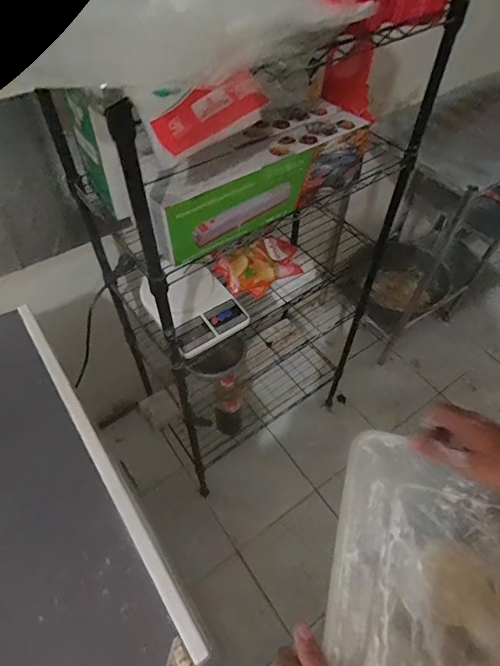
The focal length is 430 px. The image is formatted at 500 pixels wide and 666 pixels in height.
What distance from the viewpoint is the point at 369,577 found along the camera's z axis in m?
0.44

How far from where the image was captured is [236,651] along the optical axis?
1.10 meters

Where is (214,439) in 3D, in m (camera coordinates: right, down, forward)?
(-0.099, 0.302, 1.210)

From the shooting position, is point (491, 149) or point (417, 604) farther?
point (491, 149)

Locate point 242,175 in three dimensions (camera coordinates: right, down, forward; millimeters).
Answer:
(-10, -217, 585)

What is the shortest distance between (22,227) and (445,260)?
1438mm

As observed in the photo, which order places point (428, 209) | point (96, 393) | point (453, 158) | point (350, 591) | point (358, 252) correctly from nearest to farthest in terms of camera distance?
point (350, 591)
point (358, 252)
point (96, 393)
point (453, 158)
point (428, 209)

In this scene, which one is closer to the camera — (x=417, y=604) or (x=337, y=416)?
(x=417, y=604)

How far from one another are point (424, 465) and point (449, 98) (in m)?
1.18

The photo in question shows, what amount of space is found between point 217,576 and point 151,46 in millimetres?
1268

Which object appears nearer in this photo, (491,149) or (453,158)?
(491,149)

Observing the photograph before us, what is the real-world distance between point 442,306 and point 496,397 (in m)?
0.41

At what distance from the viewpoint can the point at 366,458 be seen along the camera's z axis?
50.8 cm

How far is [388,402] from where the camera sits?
162.7 centimetres

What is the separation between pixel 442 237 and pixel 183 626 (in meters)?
1.63

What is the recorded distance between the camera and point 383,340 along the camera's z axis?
157.8cm

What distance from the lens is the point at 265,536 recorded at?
4.167ft

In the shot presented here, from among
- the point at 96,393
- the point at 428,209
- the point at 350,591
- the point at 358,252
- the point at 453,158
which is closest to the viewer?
the point at 350,591

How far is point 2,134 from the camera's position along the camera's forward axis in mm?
715

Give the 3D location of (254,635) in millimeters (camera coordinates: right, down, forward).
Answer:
(11, 785, 1117)

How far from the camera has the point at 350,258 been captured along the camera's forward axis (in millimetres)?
1045

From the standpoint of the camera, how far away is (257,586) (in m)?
1.18

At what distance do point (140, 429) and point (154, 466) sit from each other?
0.382ft
